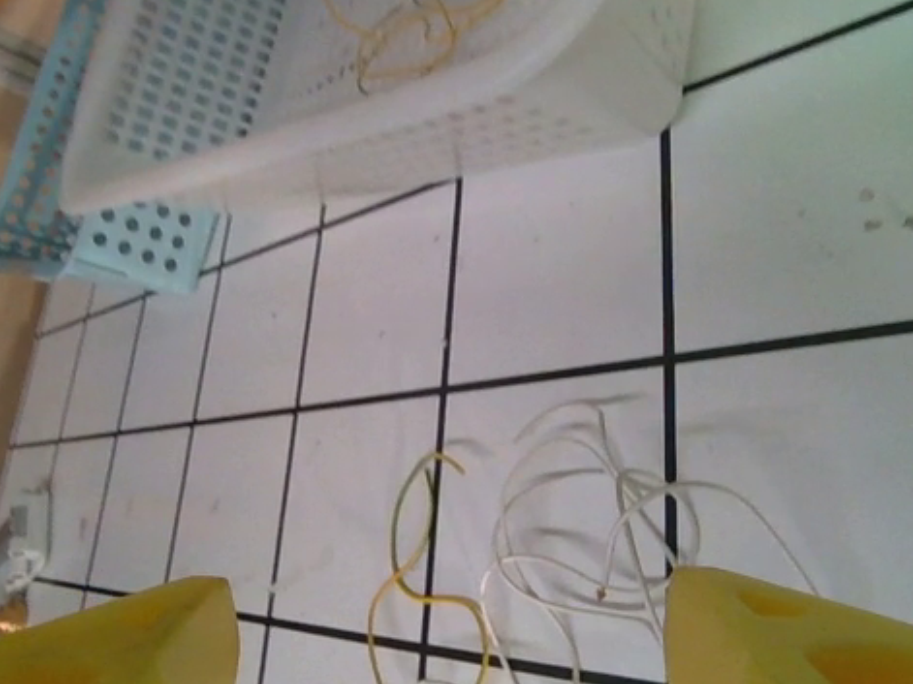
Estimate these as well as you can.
Which lateral direction decreases the gripper's distance from the light blue basket seen at x=148, y=245?
(A) right
(B) left
Answer:
B
Relative to the gripper, is the white basket seen at x=221, y=99 on the right or the left in this photo?
(A) left
(B) right
Answer:
A
Moving the white basket seen at x=221, y=99 toward the light blue basket seen at x=148, y=245: up or down, as seen in the picture?
(A) down
(B) up
Answer:
A
